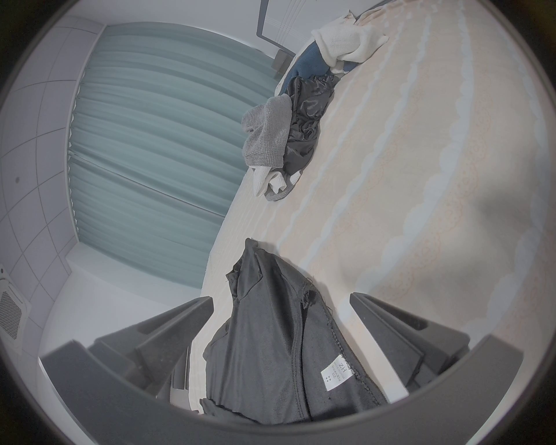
**Question:** What's the depth of the spot at pixel x=228, y=147 in this frame? A rough figure will do.
**Answer:** 136 cm

**Question:** Camera-wise, the spot at pixel x=345, y=352 or the spot at pixel x=381, y=202, which is closer?
**Answer:** The spot at pixel x=345, y=352

**Question:** Which is closer to the camera if you compare the spot at pixel x=321, y=308 and the spot at pixel x=246, y=197?
**Answer:** The spot at pixel x=321, y=308

**Question:** The spot at pixel x=142, y=231 or the spot at pixel x=359, y=282: which one is nearer the camera?
**Answer:** The spot at pixel x=359, y=282

**Question:** How far is the spot at pixel x=345, y=352 from the spot at pixel x=142, y=231? A rough figure will do.
**Answer:** 235 cm

